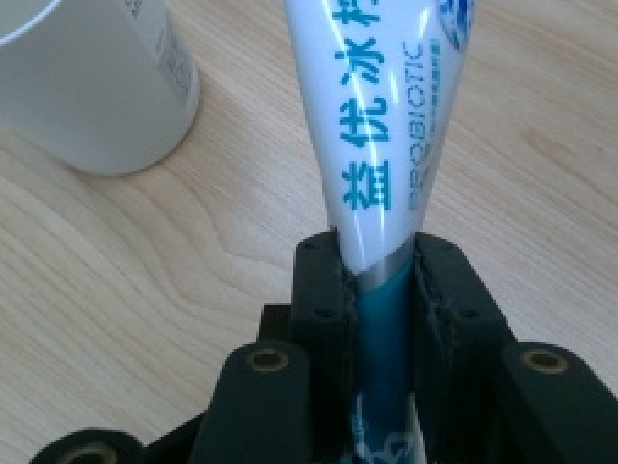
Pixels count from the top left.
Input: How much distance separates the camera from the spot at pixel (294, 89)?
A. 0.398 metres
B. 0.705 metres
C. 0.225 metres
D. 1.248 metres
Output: C. 0.225 metres
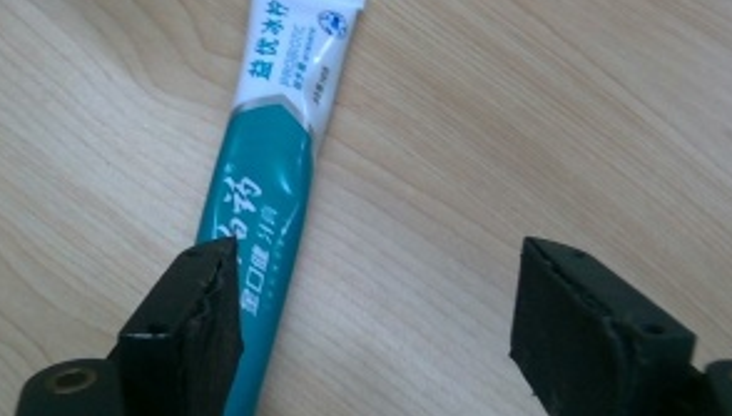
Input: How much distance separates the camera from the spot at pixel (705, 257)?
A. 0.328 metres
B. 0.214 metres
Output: B. 0.214 metres
